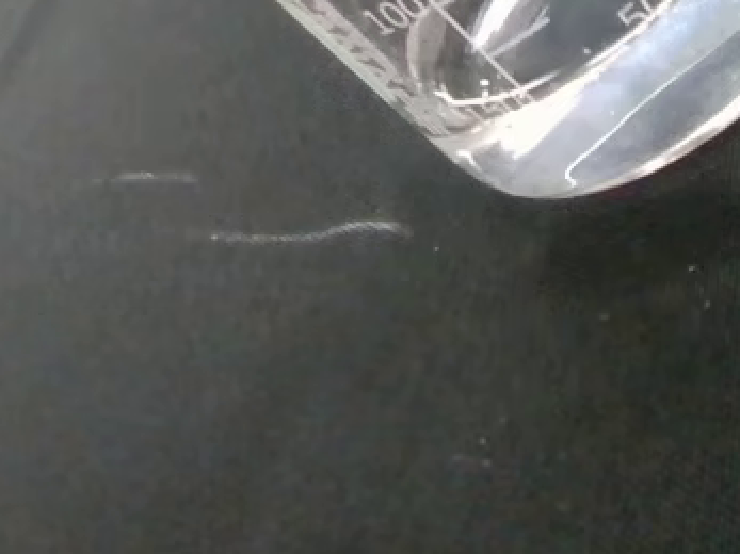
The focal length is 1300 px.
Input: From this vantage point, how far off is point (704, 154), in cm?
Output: It's about 15.5 cm away.
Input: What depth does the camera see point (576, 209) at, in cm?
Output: Maybe 16.7 cm.
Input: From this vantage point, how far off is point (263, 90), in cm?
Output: I'd estimate 26.2 cm.
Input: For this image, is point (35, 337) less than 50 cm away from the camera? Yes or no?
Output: yes
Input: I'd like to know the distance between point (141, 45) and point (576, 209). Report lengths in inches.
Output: Somewhere around 7.8 in.
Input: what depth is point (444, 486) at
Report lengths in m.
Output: Around 0.154 m.
